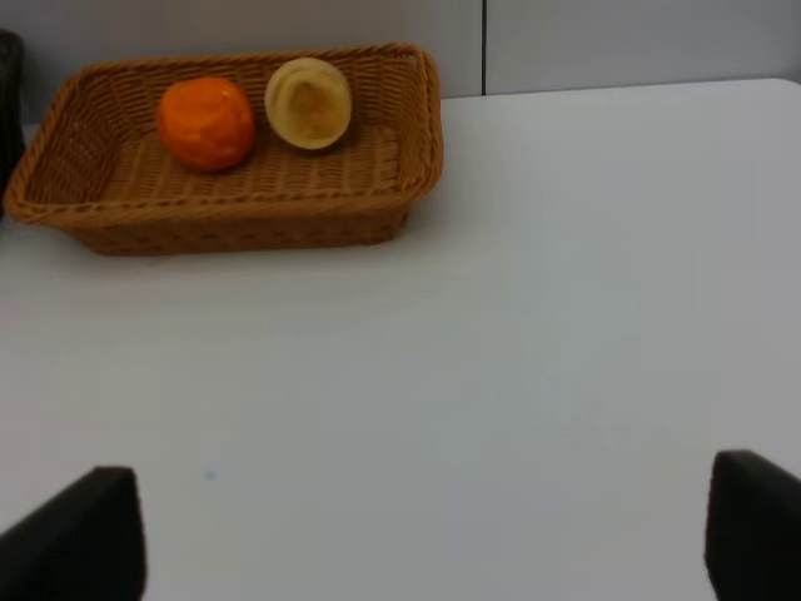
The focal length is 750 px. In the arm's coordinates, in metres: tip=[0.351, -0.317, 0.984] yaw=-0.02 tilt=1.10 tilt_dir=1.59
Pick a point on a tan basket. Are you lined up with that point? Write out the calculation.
Tan basket: at (225, 232)
Where the gripper would land if lowered straight down: below the picture
Error right in the picture ≈ -0.140 m
Error up in the picture ≈ 0.316 m
Picture right, in the arm's axes = (cos(yaw), sin(yaw)) = (cos(-0.02), sin(-0.02)) = (1.000, -0.020)
Picture up, in the arm's axes = (-sin(yaw), cos(yaw)) = (0.020, 1.000)
Move = error right × picture right + error up × picture up = -0.140 × (1.000, -0.020) + 0.316 × (0.020, 1.000) = (-0.134, 0.319) m
Goal = tip + move = (0.351, -0.317) + (-0.134, 0.319) = (0.217, 0.002) m
Length of the move = √((-0.134)² + 0.319²) = 0.346 m
Lined up (within 0.02 m)? 0.346 ≥ 0.02, so no
